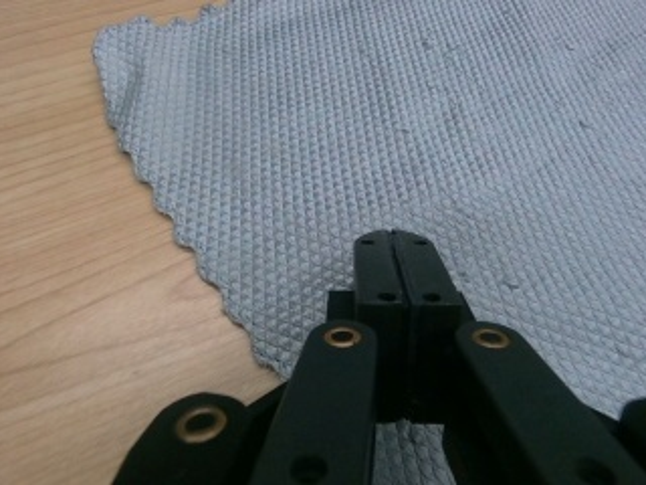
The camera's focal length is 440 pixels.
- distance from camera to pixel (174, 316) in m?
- 0.137 m
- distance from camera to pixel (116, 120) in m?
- 0.170 m
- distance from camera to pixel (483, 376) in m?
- 0.060 m
